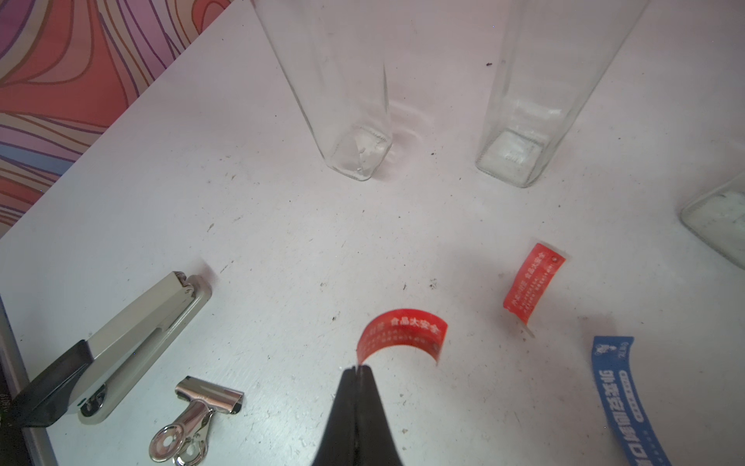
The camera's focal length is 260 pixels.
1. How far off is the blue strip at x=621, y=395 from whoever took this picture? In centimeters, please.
Approx. 16.6 centimeters.
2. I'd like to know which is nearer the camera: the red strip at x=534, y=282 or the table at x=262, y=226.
The red strip.
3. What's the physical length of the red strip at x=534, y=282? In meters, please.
Approx. 0.055 meters.
